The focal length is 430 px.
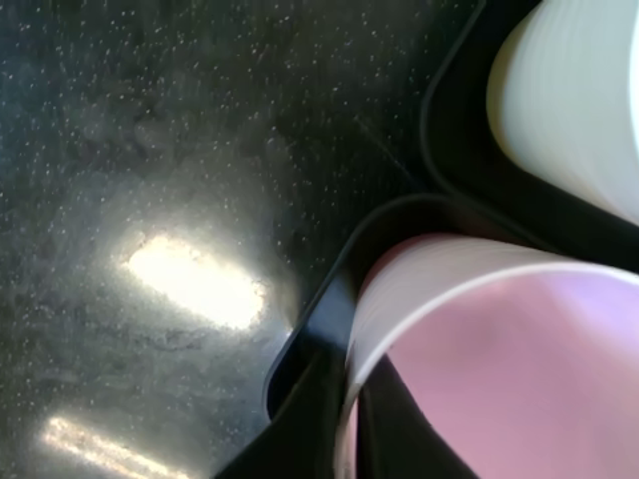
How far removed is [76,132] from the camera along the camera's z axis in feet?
0.476

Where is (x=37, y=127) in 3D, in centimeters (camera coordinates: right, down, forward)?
(-9.4, -3.8, 14.5)

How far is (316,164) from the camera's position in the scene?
14.9 cm

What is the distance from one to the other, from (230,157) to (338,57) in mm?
49

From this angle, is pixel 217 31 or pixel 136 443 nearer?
pixel 217 31

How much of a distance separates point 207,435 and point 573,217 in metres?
0.161

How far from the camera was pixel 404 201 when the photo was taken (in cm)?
15.0

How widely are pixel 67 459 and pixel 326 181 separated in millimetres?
150

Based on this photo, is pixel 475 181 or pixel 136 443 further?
pixel 136 443

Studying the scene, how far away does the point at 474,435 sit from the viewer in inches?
4.96

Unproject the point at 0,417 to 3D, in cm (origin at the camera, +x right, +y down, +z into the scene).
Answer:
(-12.3, 6.8, 16.7)

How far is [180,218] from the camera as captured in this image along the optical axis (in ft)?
0.499

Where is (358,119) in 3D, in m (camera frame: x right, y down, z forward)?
(0.013, -0.041, 0.147)

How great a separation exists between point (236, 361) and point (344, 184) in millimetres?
78

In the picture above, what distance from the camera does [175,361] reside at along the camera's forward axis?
0.163 m

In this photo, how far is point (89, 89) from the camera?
0.467 feet

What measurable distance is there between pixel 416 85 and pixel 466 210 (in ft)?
0.152

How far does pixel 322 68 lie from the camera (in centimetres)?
14.3

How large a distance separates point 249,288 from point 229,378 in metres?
0.037

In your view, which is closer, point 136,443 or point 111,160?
point 111,160

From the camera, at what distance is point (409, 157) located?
150 millimetres
